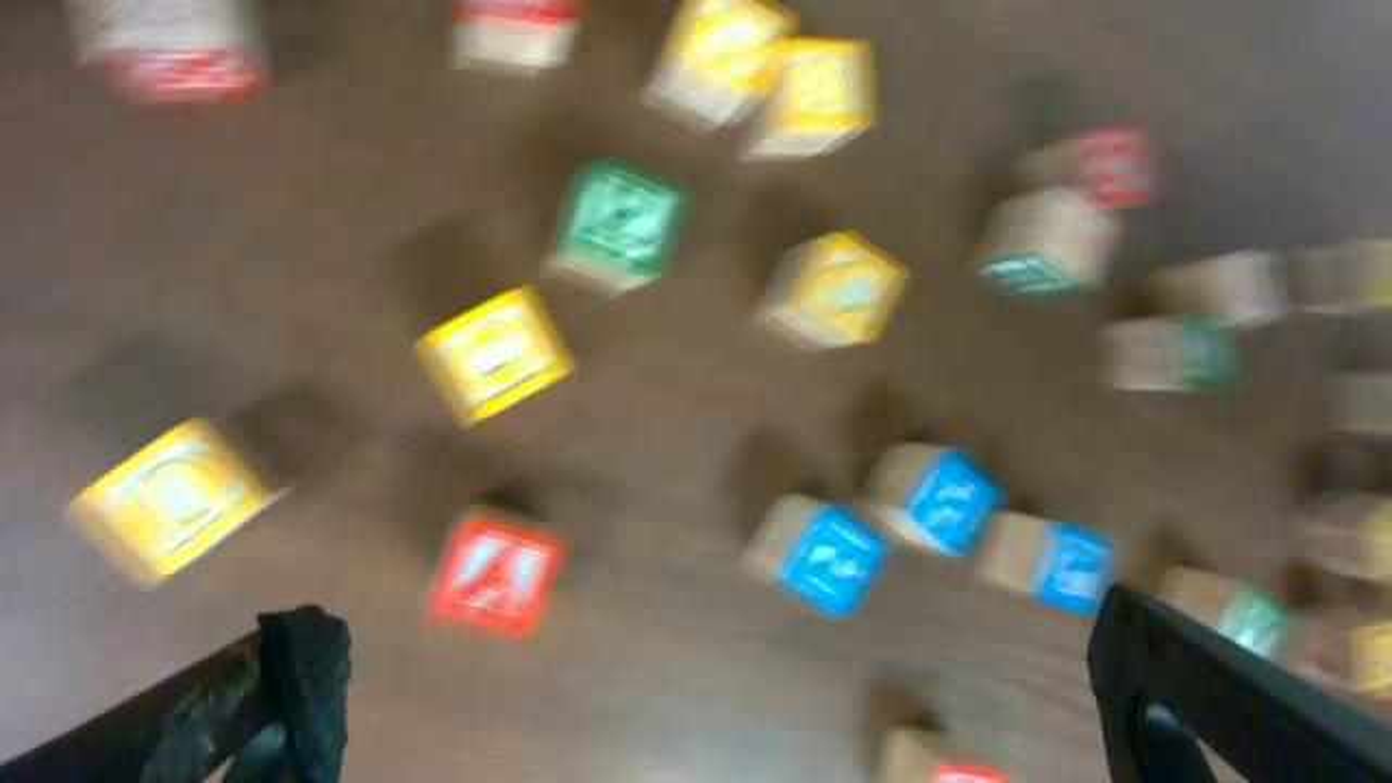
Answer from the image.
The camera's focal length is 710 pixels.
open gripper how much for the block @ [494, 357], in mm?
30mm.
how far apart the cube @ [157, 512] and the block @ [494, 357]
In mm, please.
97mm.
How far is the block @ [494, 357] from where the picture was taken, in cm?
21.3cm.
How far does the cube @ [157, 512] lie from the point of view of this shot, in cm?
18.7cm.
